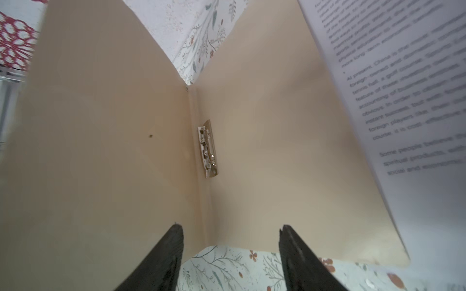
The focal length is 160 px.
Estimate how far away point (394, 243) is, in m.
0.12
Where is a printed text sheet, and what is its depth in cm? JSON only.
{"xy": [403, 101], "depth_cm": 11.5}
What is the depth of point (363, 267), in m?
0.13
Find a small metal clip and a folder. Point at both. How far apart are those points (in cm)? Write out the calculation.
Small metal clip: at (208, 148), depth: about 30.0 cm
Folder: at (277, 150), depth: about 19.2 cm
Offset across the image: about 9.6 cm
Depth offset = 30.0 - 19.2 = 10.8 cm
Total distance = sqrt(offset across the image^2 + depth offset^2) = sqrt(9.6^2 + 10.8^2) = 14.4 cm
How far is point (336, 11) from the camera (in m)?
0.15
